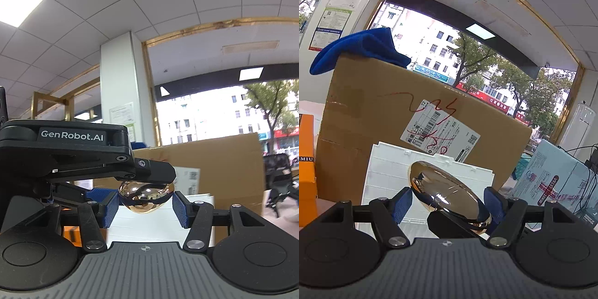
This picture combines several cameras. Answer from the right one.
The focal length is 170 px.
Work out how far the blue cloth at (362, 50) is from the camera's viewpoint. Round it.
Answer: ~19 cm.
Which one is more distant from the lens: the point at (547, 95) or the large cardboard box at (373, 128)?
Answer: The point at (547, 95).
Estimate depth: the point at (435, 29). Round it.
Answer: ~316 cm.
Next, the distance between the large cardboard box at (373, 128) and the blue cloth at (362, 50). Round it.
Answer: ~12 cm.
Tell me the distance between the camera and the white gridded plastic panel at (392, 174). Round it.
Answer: ~22 cm.
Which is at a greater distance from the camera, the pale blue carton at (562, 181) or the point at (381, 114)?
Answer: The pale blue carton at (562, 181).
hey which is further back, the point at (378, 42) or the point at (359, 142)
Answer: The point at (359, 142).
